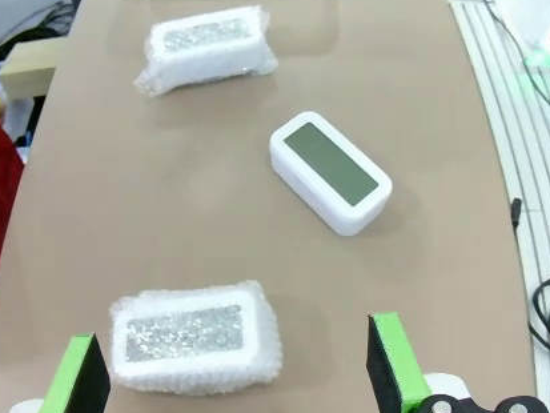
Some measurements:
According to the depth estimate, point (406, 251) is 511 mm from the camera.
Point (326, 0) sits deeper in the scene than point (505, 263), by 192 mm.
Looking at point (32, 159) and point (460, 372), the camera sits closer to point (460, 372).
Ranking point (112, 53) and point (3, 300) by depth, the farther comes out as point (112, 53).
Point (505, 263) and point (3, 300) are 567 mm apart.
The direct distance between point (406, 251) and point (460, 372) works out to 142 mm.
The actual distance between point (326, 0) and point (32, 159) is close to 486 mm.
